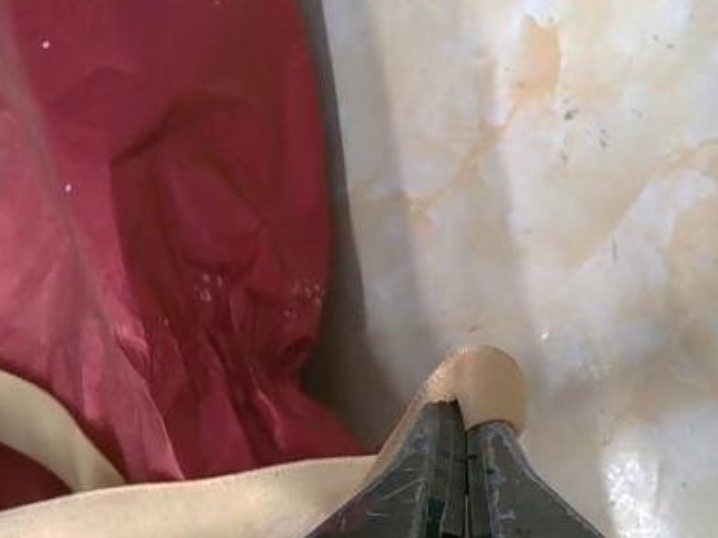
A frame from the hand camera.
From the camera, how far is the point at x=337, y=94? ~249 millimetres
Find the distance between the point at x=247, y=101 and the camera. ~217 millimetres
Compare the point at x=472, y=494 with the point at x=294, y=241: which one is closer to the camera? The point at x=472, y=494
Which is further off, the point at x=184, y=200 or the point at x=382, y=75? The point at x=382, y=75
